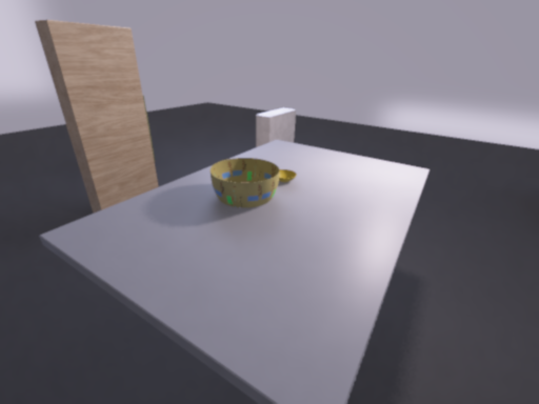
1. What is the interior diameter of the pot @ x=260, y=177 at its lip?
206mm
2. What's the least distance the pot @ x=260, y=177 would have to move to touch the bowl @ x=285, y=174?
38mm
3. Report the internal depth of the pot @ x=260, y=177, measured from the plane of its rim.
84mm
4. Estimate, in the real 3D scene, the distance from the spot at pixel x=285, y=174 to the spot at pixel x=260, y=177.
114mm
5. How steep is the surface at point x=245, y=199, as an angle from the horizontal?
75°
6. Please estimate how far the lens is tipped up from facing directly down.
62°
